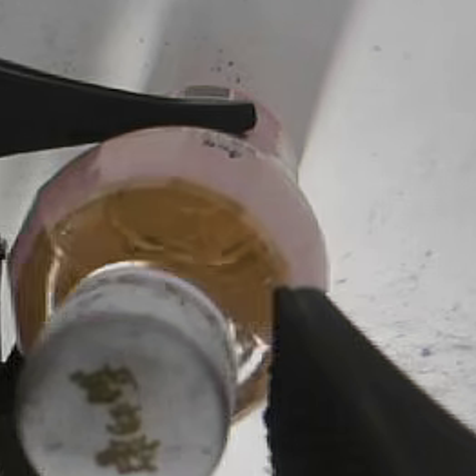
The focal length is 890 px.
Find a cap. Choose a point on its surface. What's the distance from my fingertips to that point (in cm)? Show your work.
Where the fingertips would meet: at (130, 358), depth ≈ 12.1 cm
Cap: at (126, 398), depth ≈ 11.6 cm
Ahead = object depth − fingertip depth = 11.6 − 12.1 = -0.5 cm
Right of the fingertips ≈ -0.1 cm
Down from the fingertips ≈ 0.4 cm
Straight-line distance = √(ahead² + right² + down²) = √((-0.5)² + (-0.1)² + 0.4²) = 0.6 cm
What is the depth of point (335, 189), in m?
0.328
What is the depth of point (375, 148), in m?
0.322
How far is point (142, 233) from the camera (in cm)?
15.8
